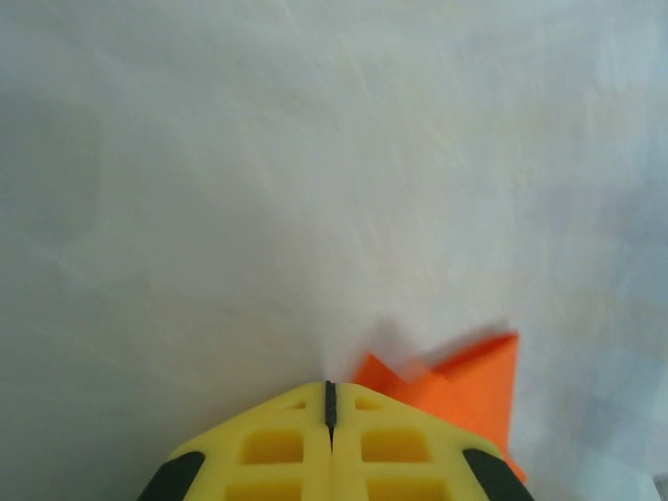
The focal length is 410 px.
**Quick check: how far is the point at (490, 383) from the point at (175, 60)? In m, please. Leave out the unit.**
0.123

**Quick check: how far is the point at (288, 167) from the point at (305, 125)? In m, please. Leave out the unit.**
0.009

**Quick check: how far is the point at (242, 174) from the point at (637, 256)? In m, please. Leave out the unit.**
0.241

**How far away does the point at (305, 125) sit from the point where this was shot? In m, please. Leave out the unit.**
0.081

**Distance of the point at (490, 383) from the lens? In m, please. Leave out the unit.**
0.129

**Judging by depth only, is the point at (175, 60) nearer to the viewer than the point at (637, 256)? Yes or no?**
yes

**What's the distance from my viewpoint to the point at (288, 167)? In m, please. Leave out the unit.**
0.080

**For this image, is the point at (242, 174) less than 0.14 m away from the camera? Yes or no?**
yes

